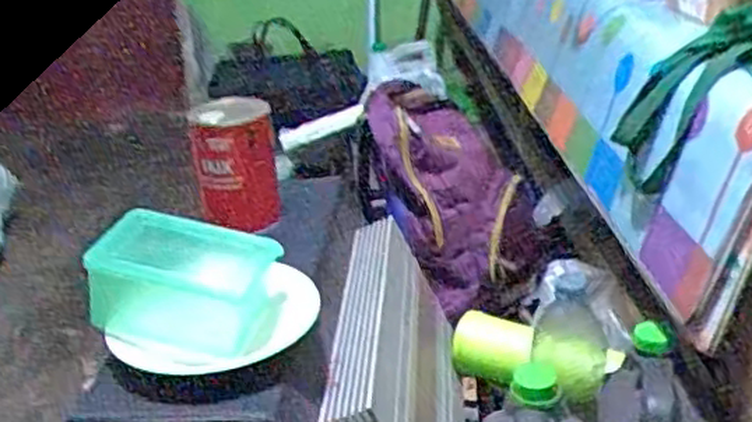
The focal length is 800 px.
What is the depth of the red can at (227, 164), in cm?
105.3
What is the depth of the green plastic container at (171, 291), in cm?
78.2
